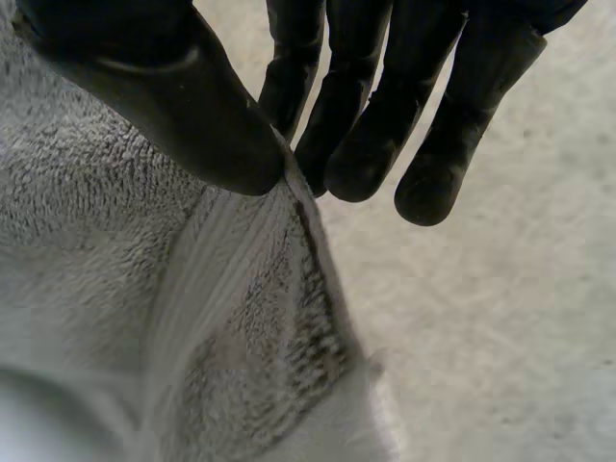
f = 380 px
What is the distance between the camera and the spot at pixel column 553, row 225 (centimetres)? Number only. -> 59.6
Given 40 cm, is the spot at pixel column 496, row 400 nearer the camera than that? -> no
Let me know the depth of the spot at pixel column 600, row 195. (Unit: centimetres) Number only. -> 57.9
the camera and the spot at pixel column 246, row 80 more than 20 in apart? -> yes
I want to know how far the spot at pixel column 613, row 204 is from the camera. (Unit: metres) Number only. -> 0.574
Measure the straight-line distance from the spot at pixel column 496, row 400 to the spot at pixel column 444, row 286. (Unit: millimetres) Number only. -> 203
